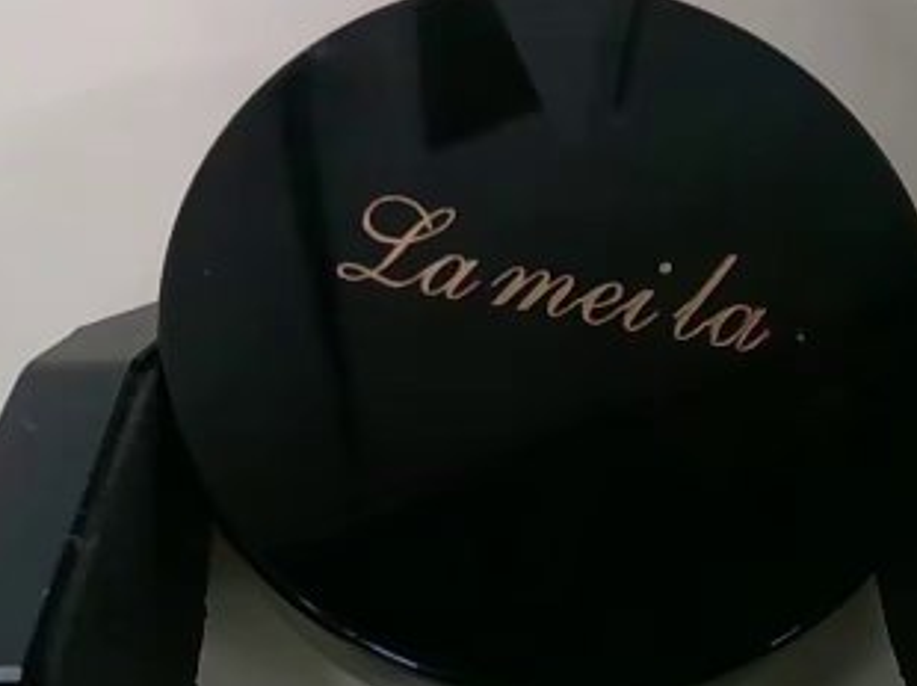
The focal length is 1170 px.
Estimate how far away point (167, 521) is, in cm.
7.7
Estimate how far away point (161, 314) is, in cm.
7.6
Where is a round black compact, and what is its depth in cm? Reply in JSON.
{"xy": [557, 341], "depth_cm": 7.6}
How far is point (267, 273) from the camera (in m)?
0.078
